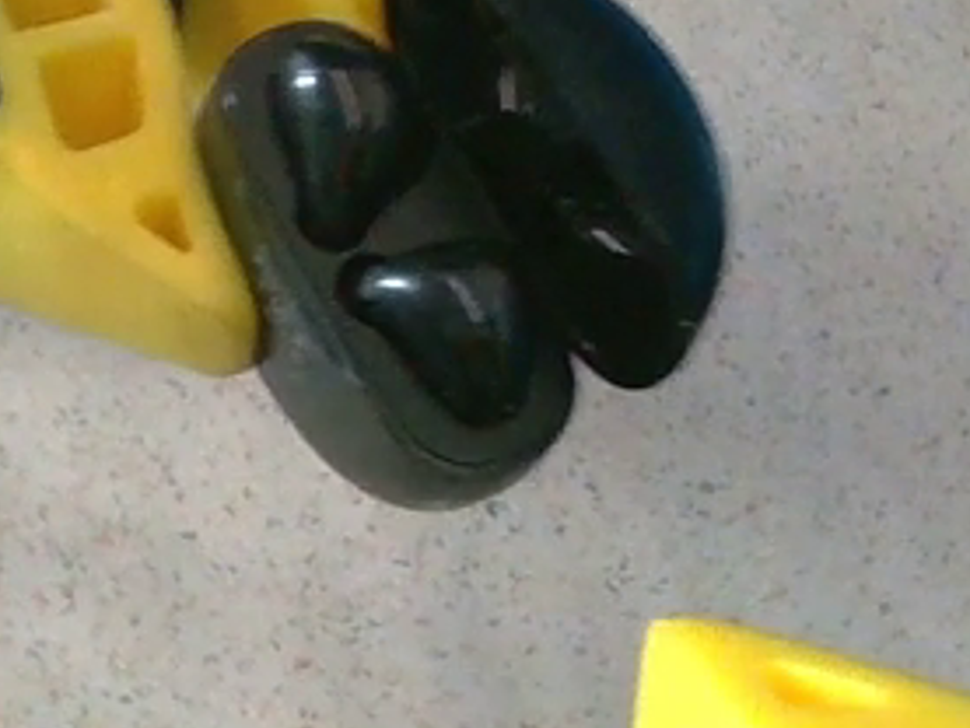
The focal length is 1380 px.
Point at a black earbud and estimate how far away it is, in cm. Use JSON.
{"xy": [348, 127], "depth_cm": 12.7}
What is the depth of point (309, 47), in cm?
12.9
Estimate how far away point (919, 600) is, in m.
0.423
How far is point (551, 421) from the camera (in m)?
0.123
